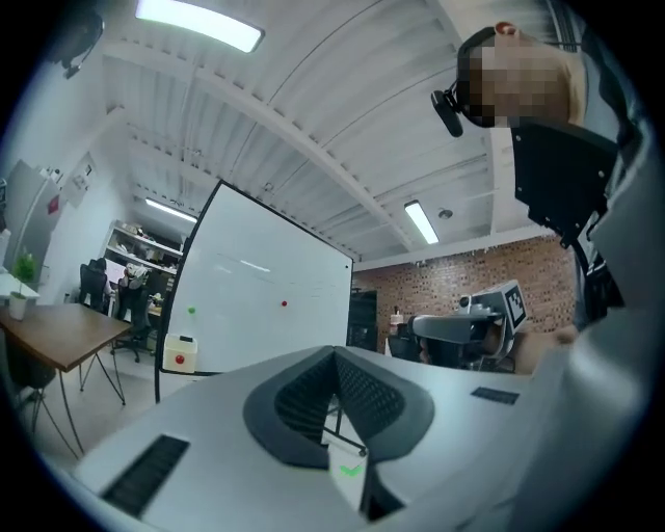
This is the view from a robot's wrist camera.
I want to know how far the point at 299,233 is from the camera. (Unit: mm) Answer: 1568 millimetres
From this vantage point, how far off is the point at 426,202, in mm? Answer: 3433 millimetres
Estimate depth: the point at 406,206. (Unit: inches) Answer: 110.0 inches
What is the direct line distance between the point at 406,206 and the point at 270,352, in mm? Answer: 3120 millimetres
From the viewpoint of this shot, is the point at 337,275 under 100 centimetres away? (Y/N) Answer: N
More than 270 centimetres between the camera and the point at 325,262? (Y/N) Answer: N
